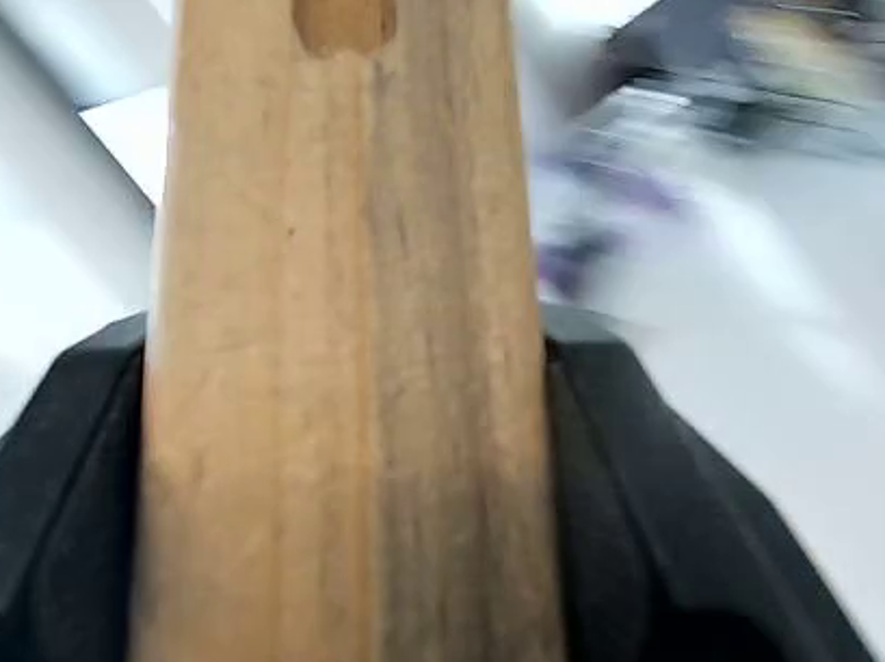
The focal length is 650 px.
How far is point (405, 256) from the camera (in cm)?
7.3
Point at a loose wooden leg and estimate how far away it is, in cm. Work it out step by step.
Position in the image: (338, 148)
Endpoints: (159, 235), (529, 235)
Span in pixels = 529 − 159 = 370 px
True span ≈ 4.2 cm
Depth = focal length × true span ÷ span in pixels = 650 × 4.2 ÷ 370 = 7.4 cm
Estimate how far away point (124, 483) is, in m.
0.07
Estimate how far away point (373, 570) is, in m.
0.07
